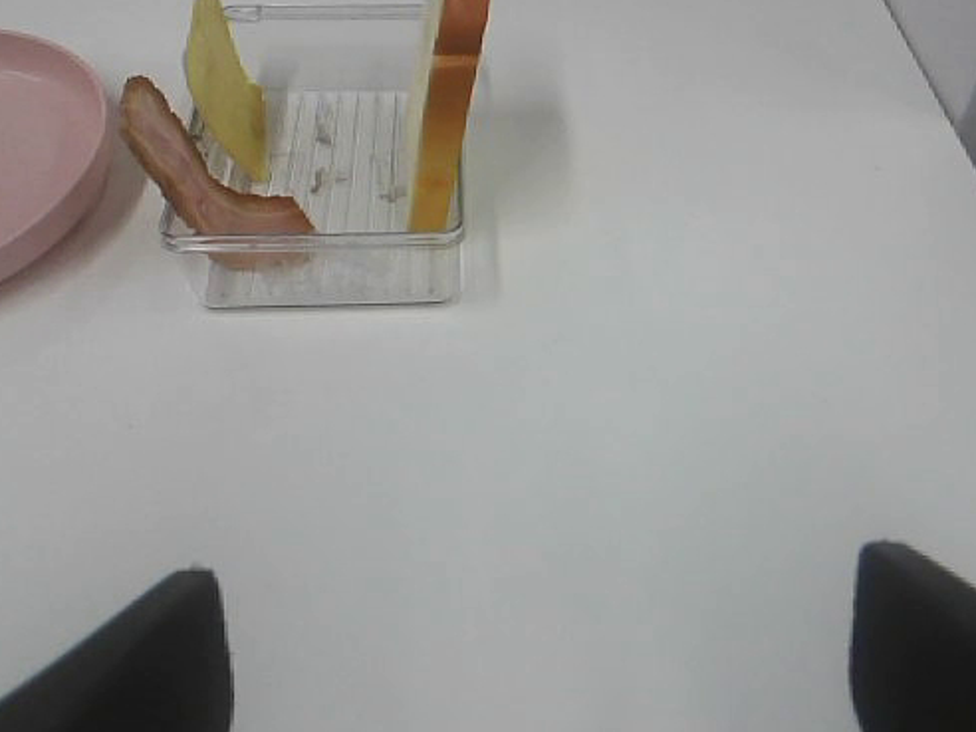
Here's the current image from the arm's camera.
Q: Is moving the gripper left a move toward the bacon strip?
Options: No | Yes
A: Yes
Q: Where the bread slice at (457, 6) is the reference, is the bacon strip right or left of it in the photo?
Options: right | left
A: left
Q: Does the bread slice need to move down or up in the image so that it reaches the bacon strip?
Options: up | down
A: down
